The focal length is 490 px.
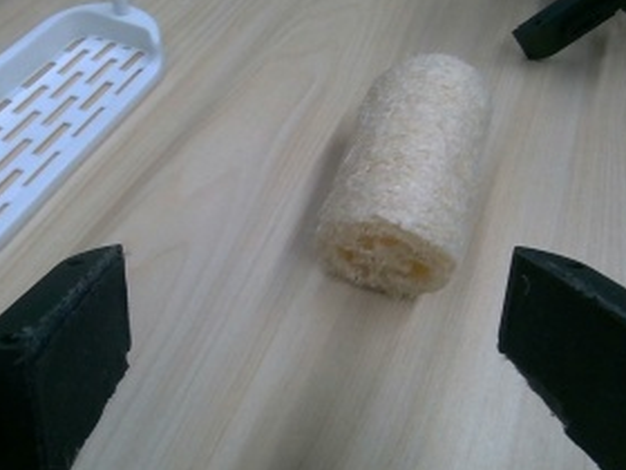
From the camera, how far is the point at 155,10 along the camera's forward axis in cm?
27.1

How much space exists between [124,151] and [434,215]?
0.459 feet

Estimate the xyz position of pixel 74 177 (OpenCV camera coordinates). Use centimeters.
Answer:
(-10.2, -2.5, 20.1)

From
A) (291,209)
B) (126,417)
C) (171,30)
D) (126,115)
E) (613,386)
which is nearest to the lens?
(613,386)

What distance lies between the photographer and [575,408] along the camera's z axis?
0.081 meters

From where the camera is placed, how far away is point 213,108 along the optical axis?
0.230 m

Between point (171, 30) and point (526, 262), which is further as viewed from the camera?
point (171, 30)

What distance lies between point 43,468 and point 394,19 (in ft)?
0.914

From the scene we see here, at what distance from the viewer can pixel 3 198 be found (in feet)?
0.627

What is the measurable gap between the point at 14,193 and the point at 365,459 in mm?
171

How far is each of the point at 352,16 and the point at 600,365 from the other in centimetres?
24.9

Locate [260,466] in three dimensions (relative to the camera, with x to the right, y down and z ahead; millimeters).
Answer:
(-16, 70, 145)

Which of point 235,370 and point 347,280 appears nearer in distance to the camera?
point 235,370

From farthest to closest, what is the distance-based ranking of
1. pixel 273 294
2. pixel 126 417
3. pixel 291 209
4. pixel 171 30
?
pixel 171 30
pixel 291 209
pixel 273 294
pixel 126 417

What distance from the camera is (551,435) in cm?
15.8

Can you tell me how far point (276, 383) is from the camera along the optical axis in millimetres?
159

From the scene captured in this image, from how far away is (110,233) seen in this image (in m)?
0.186

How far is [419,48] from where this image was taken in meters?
0.266

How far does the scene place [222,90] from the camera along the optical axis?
0.237m

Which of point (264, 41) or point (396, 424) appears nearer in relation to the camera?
point (396, 424)

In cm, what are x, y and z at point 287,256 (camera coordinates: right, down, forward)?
(-1.0, 0.8, 18.7)

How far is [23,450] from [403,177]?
120 mm

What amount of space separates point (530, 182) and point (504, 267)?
0.048 m
